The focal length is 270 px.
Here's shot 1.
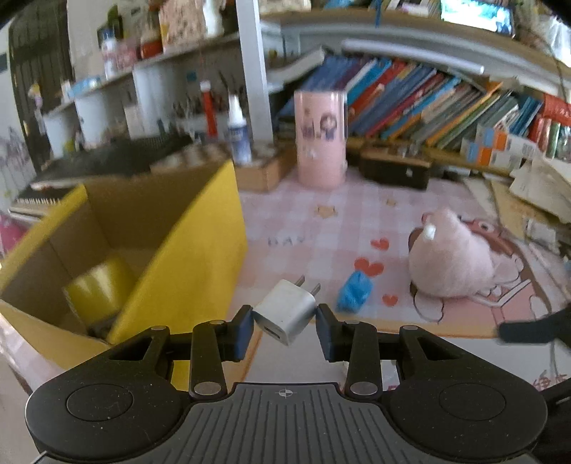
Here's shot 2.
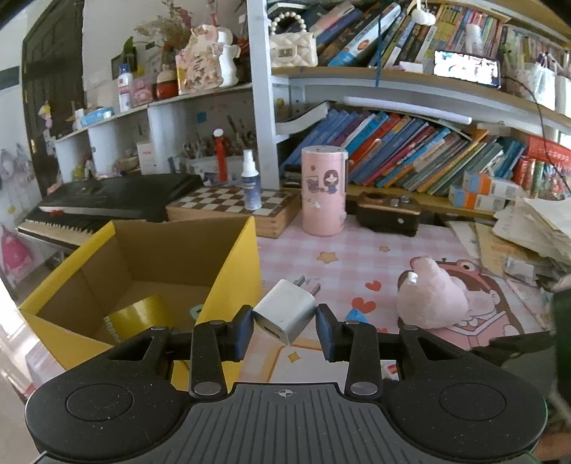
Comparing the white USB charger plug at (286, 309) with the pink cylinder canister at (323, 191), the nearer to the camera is the white USB charger plug.
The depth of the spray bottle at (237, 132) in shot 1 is 408 mm.
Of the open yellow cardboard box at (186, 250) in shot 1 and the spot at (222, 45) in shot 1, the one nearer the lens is the open yellow cardboard box at (186, 250) in shot 1.
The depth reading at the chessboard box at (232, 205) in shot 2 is 546 mm.
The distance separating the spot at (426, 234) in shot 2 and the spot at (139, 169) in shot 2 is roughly 987 mm.
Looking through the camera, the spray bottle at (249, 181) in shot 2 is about 483 mm away.
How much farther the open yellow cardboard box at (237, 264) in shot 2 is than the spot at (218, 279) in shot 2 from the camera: 48 mm.
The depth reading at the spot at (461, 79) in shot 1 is 387 mm.
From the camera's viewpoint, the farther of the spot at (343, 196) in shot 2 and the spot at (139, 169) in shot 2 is the spot at (139, 169) in shot 2.
